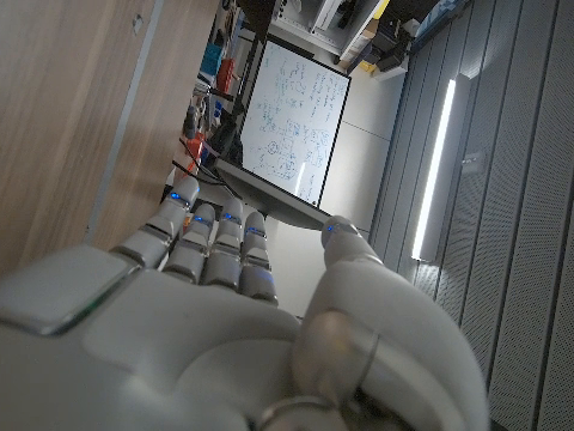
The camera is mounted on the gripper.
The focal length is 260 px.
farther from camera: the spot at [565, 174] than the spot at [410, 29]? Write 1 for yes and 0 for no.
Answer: 0
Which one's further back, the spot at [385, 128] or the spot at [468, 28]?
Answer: the spot at [385, 128]
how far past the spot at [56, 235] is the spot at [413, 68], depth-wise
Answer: about 2.59 meters
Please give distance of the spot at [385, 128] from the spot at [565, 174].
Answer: about 1.62 meters
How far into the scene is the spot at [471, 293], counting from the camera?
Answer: about 1.54 meters
